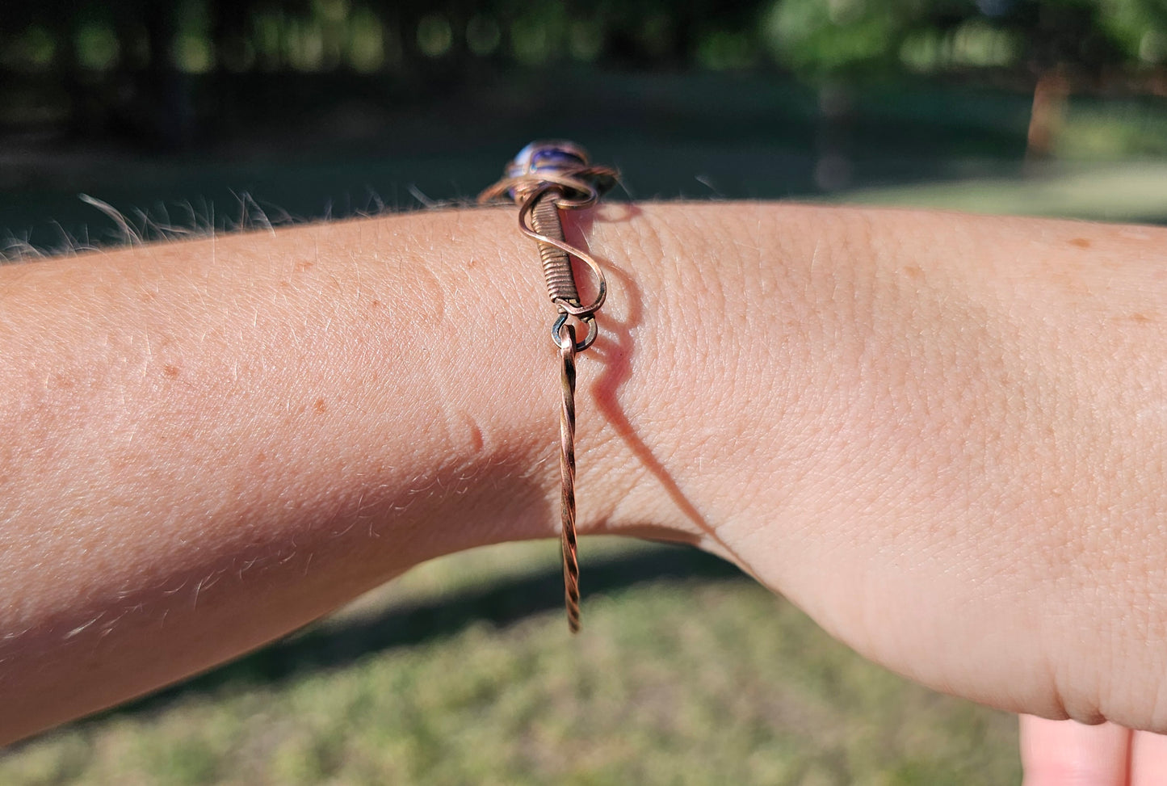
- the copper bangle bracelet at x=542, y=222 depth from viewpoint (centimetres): 14.2
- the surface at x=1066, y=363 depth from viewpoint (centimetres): 13.4
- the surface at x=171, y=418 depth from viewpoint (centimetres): 12.8
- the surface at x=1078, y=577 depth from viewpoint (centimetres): 12.8
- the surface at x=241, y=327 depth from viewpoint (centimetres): 13.2
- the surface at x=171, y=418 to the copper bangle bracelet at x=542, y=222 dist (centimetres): 4.5
